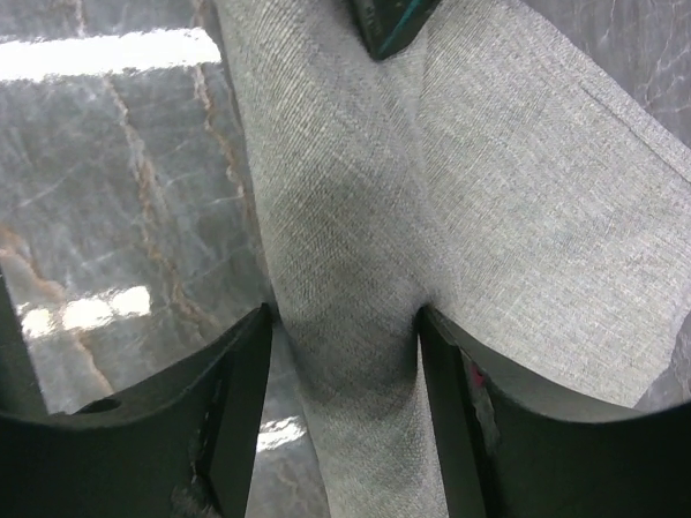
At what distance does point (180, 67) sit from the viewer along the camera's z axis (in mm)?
131

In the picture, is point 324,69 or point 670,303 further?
point 670,303

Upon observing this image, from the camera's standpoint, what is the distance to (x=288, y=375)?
6.35 inches

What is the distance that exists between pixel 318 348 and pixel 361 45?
0.092 m

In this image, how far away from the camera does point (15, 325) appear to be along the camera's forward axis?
0.438ft

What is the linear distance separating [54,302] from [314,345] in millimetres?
79

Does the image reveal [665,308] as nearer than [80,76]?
No

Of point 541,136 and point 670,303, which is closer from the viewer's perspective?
point 541,136

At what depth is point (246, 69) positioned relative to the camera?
0.126 meters

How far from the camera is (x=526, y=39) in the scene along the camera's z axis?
0.160 meters

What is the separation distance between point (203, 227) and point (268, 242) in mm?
22

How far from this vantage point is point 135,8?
0.410 ft

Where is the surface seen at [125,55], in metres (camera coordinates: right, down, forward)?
(-0.062, -0.057, 0.127)

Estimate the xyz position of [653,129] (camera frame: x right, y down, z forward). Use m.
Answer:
(0.128, -0.054, 0.184)

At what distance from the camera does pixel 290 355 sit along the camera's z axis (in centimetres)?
16.0

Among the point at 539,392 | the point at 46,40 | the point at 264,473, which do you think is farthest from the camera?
the point at 264,473

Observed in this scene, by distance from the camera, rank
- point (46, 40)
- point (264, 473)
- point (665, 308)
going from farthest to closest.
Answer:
point (665, 308) → point (264, 473) → point (46, 40)

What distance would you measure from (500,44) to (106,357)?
0.169 metres

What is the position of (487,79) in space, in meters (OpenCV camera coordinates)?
(0.051, -0.064, 0.159)

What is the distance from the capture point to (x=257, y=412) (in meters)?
0.128

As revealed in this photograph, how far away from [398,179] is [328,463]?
0.335ft

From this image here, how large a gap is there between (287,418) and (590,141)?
6.24 inches

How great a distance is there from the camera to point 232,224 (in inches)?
5.69
